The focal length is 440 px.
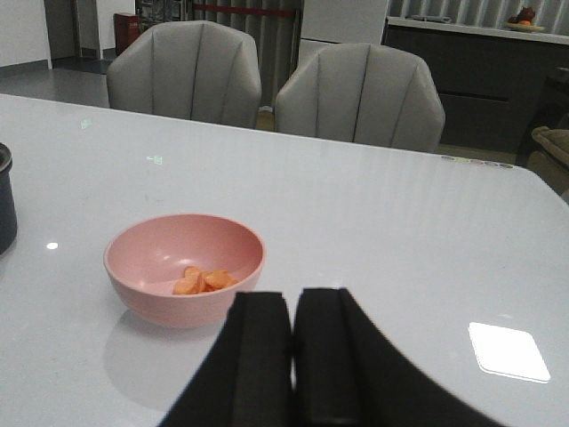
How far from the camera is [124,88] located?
1.34 meters

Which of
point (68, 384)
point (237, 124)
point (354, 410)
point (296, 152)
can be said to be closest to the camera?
point (354, 410)

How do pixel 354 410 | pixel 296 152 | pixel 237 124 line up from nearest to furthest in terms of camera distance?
pixel 354 410, pixel 296 152, pixel 237 124

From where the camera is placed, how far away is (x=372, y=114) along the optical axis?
1.30 metres

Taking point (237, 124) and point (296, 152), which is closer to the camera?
point (296, 152)

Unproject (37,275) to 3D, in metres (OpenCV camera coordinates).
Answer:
(-0.233, 0.069, 0.421)

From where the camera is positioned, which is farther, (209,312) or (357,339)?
(209,312)

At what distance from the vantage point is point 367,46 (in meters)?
1.31

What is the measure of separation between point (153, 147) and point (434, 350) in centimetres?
57.7

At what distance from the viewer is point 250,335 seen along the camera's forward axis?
94 mm

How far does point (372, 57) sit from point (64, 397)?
1.22 meters

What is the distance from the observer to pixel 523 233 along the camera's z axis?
606 mm

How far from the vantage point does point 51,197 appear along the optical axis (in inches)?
22.45

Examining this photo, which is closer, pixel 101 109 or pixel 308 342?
pixel 308 342

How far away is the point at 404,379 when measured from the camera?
77 mm

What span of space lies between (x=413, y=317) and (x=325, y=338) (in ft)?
1.16

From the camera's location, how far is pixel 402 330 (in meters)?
0.40

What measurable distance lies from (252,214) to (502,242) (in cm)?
33.0

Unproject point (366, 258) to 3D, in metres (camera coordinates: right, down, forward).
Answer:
(0.098, 0.064, 0.507)

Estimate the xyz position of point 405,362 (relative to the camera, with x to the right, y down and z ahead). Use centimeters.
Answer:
(2.3, 3.0, 8.3)

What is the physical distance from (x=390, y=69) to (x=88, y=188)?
959mm

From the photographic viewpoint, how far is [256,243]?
16.33 inches

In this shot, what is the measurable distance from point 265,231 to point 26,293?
0.26 meters
